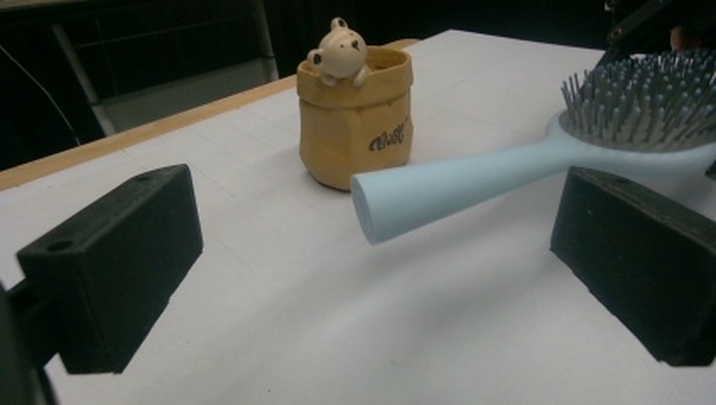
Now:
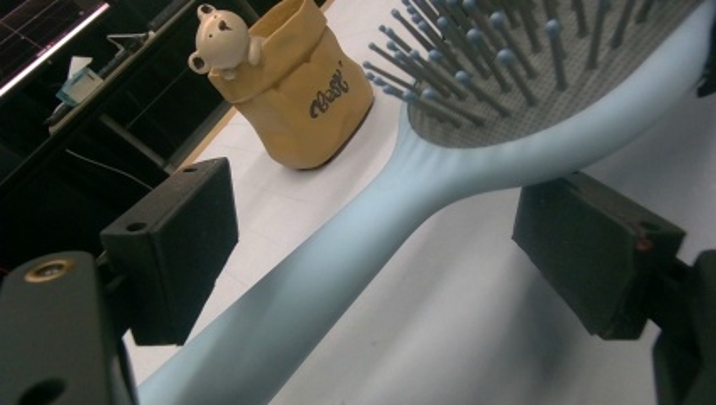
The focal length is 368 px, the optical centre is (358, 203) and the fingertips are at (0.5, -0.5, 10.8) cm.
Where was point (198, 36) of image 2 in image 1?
[325, 39]
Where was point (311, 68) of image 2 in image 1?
[388, 111]
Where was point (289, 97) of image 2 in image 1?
[363, 124]
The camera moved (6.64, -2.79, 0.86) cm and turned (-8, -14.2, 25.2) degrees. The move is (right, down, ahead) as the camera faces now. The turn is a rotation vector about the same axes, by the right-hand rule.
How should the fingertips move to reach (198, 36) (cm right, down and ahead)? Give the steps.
In image 1: (325, 39)
Lens distortion: small
Without the rotation = (325, 39) rotated by (8, 14.2, -25.2) degrees = (332, -10)
Disparity in x = 332 - 198 = 134 px
Pixels from centre = 332 - 358 = -26 px
Depth = (focal length × move right - pixels from centre × move ahead) / disparity = (368 × 6.64 - (-26) × 0.86) / 134 = (2443.52 - (-22.36)) / 134 = 2465.88 / 134 = 18.4 cm
Right of the camera = (x - centre x) × depth / focal length = (198 - 358) × 18.4 / 368 = -8.0 cm
Down from the camera = (y - centre y) × depth / focal length = (36 - 203) × 18.4 / 368 = -8.3 cm
From the fingertips = (right, down, depth) - fingertips = (-8.0, -8.3, 18.4) - (0.5, -0.5, 10.8) = (-8.5, -7.8, 7.6) cm
Is that point where the fingertips would close? no
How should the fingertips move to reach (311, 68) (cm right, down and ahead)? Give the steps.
In image 1: (388, 111)
Lens distortion: small
Without the rotation = (388, 111) rotated by (8, 14.2, -25.2) degrees = (426, 25)
Disparity in x = 426 - 311 = 115 px
Pixels from centre = 426 - 358 = 68 px
Depth = (focal length × move right - pixels from centre × move ahead) / disparity = (368 × 6.64 - 68 × 0.86) / 115 = (2443.52 - 58.48) / 115 = 2385.04 / 115 = 20.7 cm
Right of the camera = (x - centre x) × depth / focal length = (311 - 358) × 20.7 / 368 = -2.6 cm
Down from the camera = (y - centre y) × depth / focal length = (68 - 203) × 20.7 / 368 = -7.6 cm
From the fingertips = (right, down, depth) - fingertips = (-2.6, -7.6, 20.7) - (0.5, -0.5, 10.8) = (-3.1, -7.1, 9.9) cm
Is that point where the fingertips would close? no
